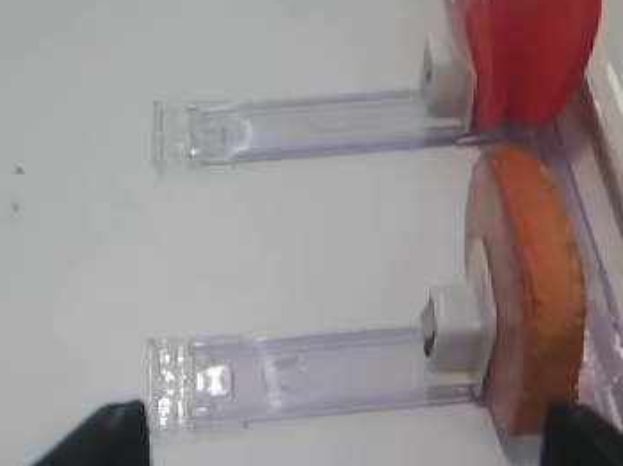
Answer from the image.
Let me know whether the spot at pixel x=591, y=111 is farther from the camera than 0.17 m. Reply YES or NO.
YES
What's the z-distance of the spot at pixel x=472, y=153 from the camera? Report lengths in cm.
40.4 cm
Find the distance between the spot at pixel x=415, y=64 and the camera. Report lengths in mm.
433 mm
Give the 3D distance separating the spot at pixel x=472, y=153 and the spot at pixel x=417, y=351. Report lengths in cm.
10.8 cm
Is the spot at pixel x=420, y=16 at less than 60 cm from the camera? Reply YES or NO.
YES
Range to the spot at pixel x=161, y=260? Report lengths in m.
0.375 m
